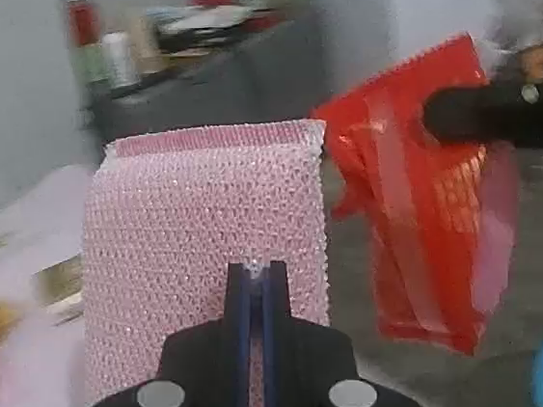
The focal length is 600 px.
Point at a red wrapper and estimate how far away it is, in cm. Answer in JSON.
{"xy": [439, 207], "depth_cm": 18.6}
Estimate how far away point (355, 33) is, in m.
1.433
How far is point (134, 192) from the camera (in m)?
0.143
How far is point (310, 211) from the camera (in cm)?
13.5
